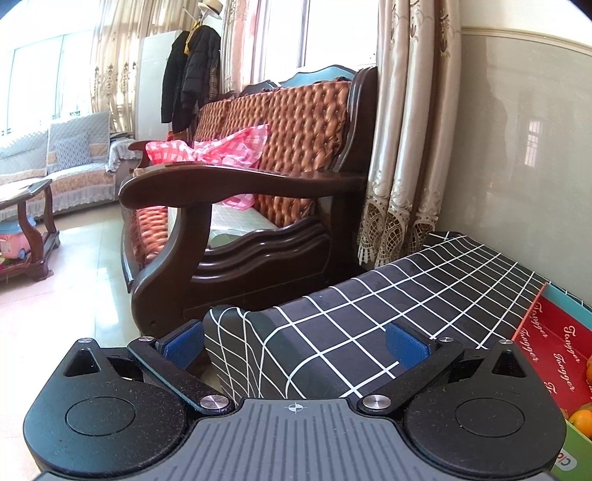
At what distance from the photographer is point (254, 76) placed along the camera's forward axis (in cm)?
136.3

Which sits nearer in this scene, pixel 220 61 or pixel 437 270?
pixel 437 270

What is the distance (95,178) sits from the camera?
174.1cm

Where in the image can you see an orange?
[581, 422]

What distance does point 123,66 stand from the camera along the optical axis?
2051mm

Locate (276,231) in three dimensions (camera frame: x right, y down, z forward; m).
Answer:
(-0.047, -0.060, 0.683)

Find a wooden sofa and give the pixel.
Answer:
(259,207)

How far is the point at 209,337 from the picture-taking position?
0.354m

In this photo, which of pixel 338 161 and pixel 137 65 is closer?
pixel 338 161

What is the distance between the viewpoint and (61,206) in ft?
5.291

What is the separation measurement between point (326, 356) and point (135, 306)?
1.477 feet

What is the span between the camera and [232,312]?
30.6 centimetres

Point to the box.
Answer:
[544, 333]

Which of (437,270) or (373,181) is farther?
(373,181)

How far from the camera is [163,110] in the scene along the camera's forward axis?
1.701 meters

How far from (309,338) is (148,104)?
2880mm

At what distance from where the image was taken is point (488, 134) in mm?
477

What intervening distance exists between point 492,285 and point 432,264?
0.366ft

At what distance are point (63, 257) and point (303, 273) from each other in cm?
151.5

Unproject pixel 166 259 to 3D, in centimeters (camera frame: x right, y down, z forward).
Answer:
(-25.6, 0.8, 50.8)
